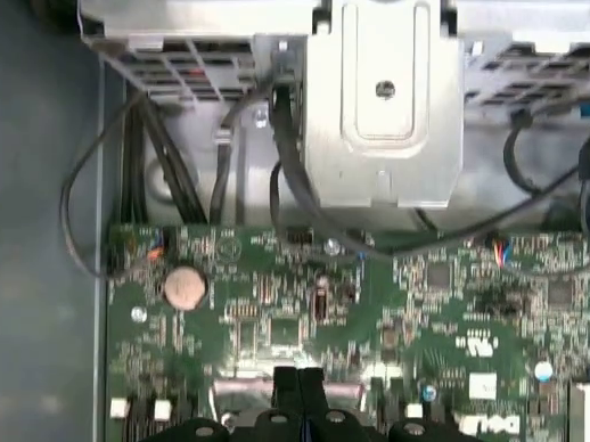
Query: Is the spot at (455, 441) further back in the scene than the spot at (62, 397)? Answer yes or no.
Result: No.
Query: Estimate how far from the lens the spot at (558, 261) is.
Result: The camera is 222 millimeters from the spot at (558, 261).
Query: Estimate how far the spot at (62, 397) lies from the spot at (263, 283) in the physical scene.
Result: My estimate is 100 millimeters.
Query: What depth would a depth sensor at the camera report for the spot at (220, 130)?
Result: About 231 millimeters.
